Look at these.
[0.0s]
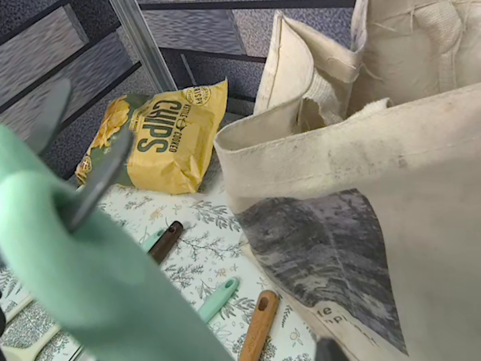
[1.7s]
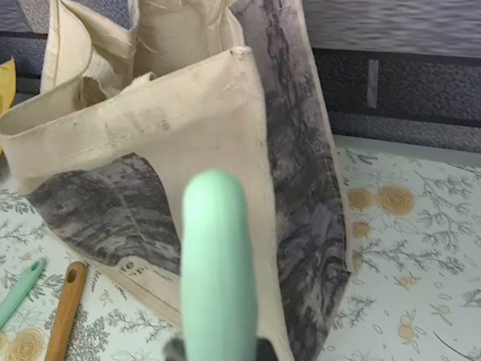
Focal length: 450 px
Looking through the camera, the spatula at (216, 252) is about 69 mm away.
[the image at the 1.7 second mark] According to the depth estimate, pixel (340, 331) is 465 mm from the camera.
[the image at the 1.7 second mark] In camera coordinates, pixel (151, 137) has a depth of 274 mm.
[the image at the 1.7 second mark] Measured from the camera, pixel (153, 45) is 412 mm away.
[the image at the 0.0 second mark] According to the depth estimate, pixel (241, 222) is 309 mm from the camera.
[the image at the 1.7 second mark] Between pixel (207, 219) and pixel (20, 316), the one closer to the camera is pixel (207, 219).
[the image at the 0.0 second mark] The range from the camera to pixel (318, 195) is 272 mm.
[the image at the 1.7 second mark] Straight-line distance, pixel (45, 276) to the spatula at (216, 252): 544 mm.
